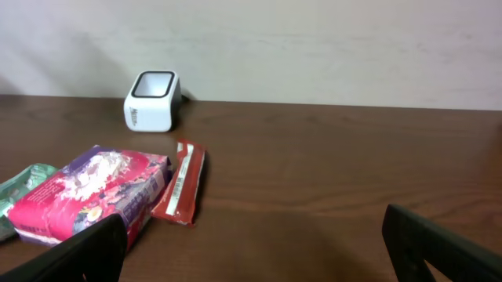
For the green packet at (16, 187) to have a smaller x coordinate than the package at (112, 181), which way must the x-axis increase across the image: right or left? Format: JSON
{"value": "right"}
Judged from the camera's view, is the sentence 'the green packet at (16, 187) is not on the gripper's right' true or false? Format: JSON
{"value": "true"}
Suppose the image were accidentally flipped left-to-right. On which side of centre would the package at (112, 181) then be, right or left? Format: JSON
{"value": "right"}
